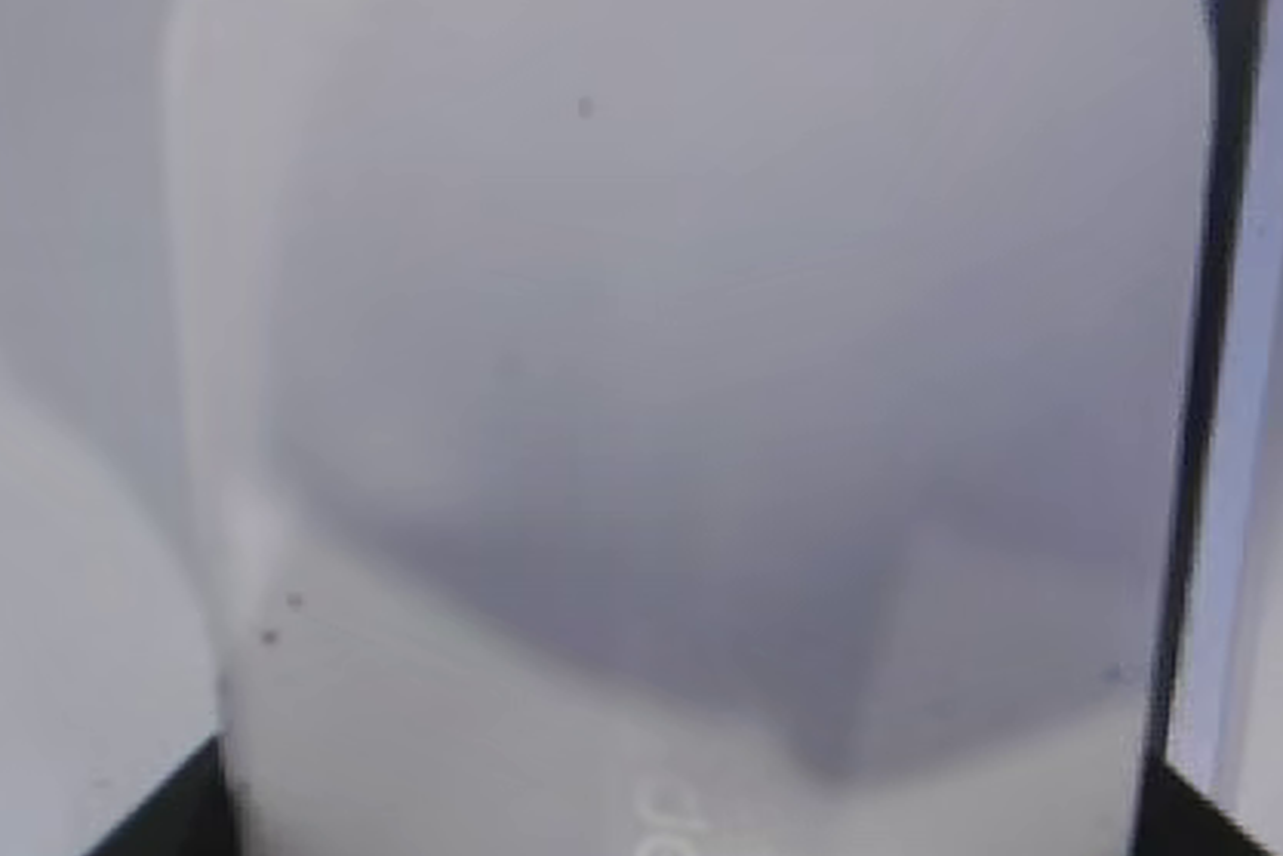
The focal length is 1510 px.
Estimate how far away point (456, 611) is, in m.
0.095
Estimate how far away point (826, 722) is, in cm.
9.7
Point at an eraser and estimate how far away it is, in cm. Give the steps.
Location: (678, 441)
Edge pixels: (210, 563), (1164, 563)
Size in the image = 1164 - 210 = 954 px
Real size ≈ 6.0 cm
Distance from the camera = focal length * real size / size in the image = 1510 * 6.0 / 954 = 9.5 cm
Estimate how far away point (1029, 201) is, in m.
0.087
